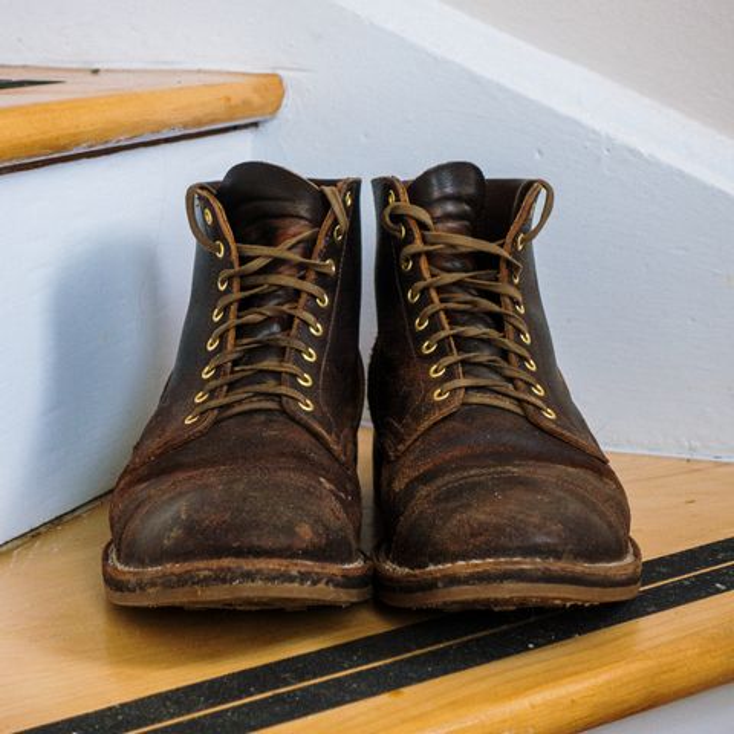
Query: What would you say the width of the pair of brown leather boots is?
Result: 0.190 m.
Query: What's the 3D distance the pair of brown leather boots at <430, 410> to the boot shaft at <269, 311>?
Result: 0.085 m.
